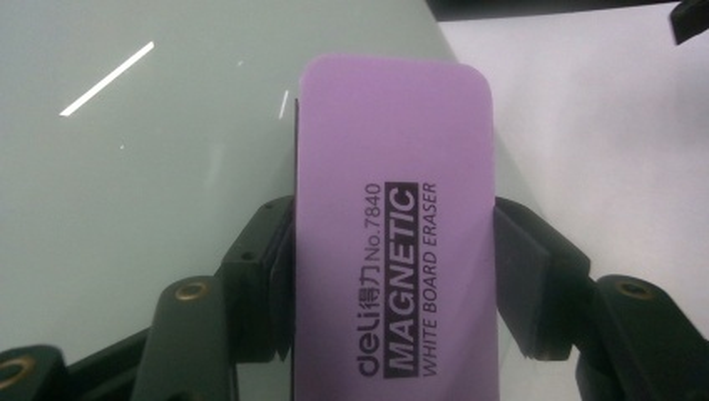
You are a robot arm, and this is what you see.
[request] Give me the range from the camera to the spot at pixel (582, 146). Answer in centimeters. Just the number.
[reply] 29
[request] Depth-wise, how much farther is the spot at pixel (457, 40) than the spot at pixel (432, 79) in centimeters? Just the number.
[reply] 37
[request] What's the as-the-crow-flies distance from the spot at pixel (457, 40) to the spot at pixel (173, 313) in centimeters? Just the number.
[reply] 48
